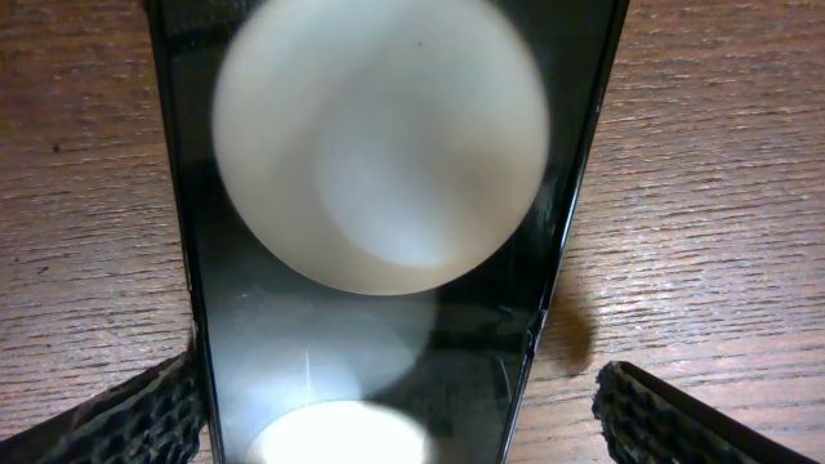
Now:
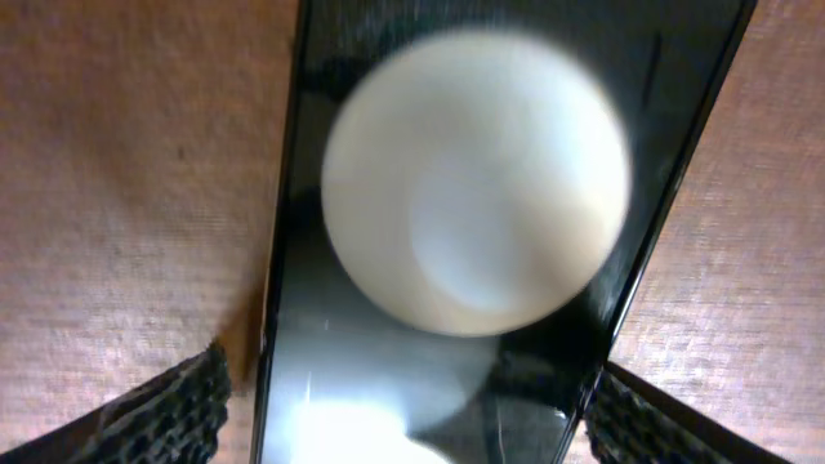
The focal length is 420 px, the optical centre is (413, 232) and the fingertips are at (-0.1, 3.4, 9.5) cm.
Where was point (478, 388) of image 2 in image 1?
[424, 343]
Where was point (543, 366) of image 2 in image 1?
[487, 313]
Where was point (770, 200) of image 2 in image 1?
[694, 111]
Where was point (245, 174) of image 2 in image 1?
[131, 159]
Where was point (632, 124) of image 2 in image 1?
[536, 52]
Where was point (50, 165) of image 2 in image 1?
out of view
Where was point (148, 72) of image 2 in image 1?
out of view
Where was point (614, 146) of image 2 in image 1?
[522, 77]
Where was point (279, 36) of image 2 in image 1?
[128, 1]
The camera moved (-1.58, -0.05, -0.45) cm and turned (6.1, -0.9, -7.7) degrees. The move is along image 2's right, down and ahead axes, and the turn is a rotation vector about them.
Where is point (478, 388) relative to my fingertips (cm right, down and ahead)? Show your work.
In image 1: (424, 343)
Lens distortion: small
Without the rotation = (424, 343) rotated by (-6.1, 0.9, 7.7) degrees = (413, 393)
Disparity in x = 413 − 478 = -65 px
Pixels from centre = 413 − 413 = 0 px
Depth = (focal length × move right − pixels from centre × move ahead) ÷ disparity = (420 × (-1.58) − 0 × (-0.45)) ÷ (-65) = (-663.6 − 0) ÷ (-65) = -663.6 ÷ (-65) = 10.2 cm
Right of the camera = (x − centre x) × depth ÷ focal length = (478 − 413) × 10.2 ÷ 420 = 1.6 cm
Down from the camera = (y − centre y) × depth ÷ focal length = (388 − 232) × 10.2 ÷ 420 = 3.8 cm
From the fingertips = (right, down, depth) − fingertips = (1.6, 3.8, 10.2) − (-0.1, 3.4, 9.5) = (1.7, 0.4, 0.7) cm
If I closed now, would that point be between the fingertips? yes
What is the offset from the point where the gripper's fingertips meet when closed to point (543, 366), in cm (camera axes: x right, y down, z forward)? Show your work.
In image 1: (487, 313)
Lens distortion: small
Without the rotation = (487, 313) rotated by (-6.1, 0.9, 7.7) degrees = (481, 371)
Disparity in x = 481 − 543 = -62 px
Pixels from centre = 481 − 413 = 68 px
Depth = (focal length × move right − pixels from centre × move ahead) ÷ disparity = (420 × (-1.58) − 68 × (-0.45)) ÷ (-62) = (-663.6 − (-30.6)) ÷ (-62) = -633 ÷ (-62) = 10.2 cm
Right of the camera = (x − centre x) × depth ÷ focal length = (543 − 413) × 10.2 ÷ 420 = 3.2 cm
Down from the camera = (y − centre y) × depth ÷ focal length = (366 − 232) × 10.2 ÷ 420 = 3.3 cm
From the fingertips = (right, down, depth) − fingertips = (3.2, 3.3, 10.2) − (-0.1, 3.4, 9.5) = (3.3, -0.1, 0.7) cm
If I closed now, would that point be between the fingertips? maybe
